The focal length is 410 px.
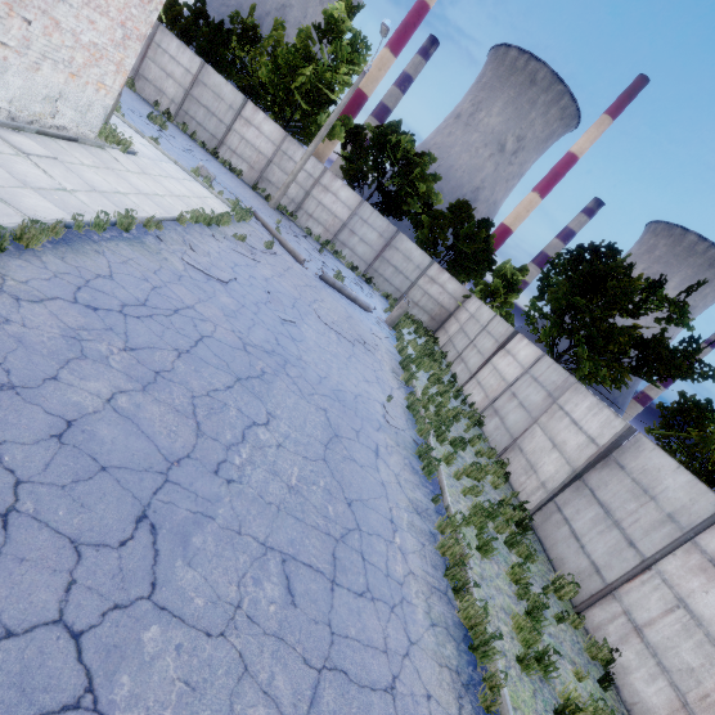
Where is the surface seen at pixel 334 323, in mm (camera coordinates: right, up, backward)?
(-779, 1144, -13827)

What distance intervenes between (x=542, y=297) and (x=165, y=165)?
728 inches

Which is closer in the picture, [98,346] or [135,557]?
[135,557]

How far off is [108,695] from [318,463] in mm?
4147

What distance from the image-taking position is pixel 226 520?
4584 mm

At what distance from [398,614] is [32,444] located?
15.2 ft

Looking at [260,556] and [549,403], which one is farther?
[549,403]

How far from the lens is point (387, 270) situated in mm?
26738

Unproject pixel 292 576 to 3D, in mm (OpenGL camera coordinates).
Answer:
(-739, -2474, -4619)

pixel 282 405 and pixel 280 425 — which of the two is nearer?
pixel 280 425

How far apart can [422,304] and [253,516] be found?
23.8m

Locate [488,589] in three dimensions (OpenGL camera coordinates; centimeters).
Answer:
(229, -410, -738)

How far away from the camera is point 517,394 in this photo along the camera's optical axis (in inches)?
632

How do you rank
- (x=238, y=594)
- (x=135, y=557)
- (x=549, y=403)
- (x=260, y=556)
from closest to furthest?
1. (x=135, y=557)
2. (x=238, y=594)
3. (x=260, y=556)
4. (x=549, y=403)

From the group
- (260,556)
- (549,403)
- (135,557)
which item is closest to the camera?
(135,557)

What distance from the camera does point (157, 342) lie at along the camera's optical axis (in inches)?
245

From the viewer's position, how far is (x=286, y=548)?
487cm

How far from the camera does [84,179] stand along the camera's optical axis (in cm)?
900

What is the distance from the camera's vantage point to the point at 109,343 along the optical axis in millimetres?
5458

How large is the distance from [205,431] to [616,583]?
29.5 feet

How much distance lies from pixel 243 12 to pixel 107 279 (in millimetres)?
93311

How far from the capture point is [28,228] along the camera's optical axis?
5.68 metres

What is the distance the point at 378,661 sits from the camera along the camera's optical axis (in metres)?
4.56
